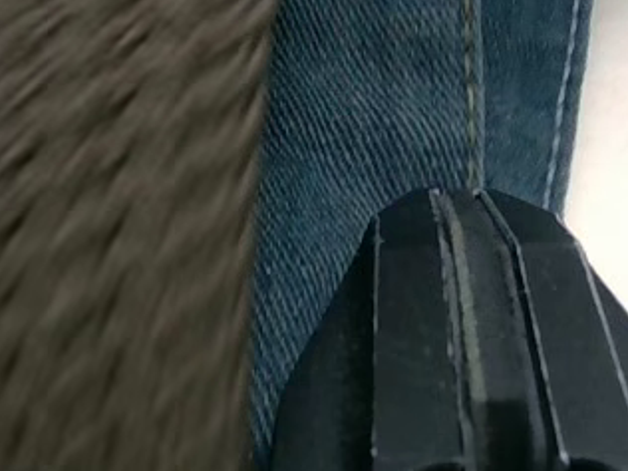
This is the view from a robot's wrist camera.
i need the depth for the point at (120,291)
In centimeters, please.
6.6 centimeters
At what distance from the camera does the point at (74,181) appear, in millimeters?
66 millimeters
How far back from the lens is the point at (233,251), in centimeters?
6.6 centimeters
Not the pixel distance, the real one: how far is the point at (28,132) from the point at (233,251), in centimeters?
2.0 centimeters
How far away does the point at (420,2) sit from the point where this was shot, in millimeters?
101 millimeters
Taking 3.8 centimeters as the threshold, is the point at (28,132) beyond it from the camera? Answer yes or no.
yes
